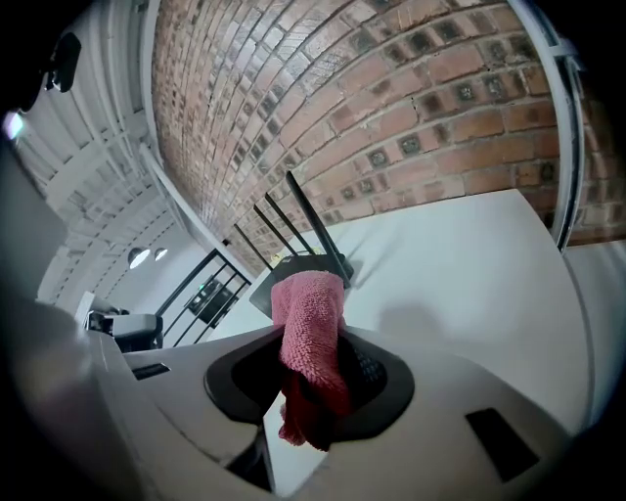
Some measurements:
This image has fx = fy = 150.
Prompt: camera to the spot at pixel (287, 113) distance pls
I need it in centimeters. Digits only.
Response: 33.0

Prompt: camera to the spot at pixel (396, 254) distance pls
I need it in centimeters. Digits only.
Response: 26.0

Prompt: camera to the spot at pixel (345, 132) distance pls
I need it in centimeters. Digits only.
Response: 30.1

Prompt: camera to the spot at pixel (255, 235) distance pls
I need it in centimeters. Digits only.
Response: 106.8

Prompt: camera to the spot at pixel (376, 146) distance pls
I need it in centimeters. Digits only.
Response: 28.9

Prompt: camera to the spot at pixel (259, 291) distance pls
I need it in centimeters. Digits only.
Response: 38.0

